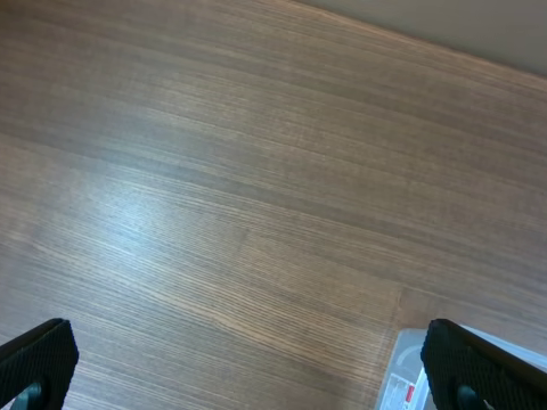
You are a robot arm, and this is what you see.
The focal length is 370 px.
**Check the wrist cam and decide if the hand goes up or down to aim at the white label at [400, 387]. Tell me briefly.**
It's down.

**Would the hand remain short of the white label at [400, 387] following a 23 centimeters forward move along its axis? Reply YES or NO.**
NO

**Is the white label at [400, 387] left or right of the gripper, and by how much, in cm? Tell me briefly.**
Best guess: 13.9 centimeters to the right.

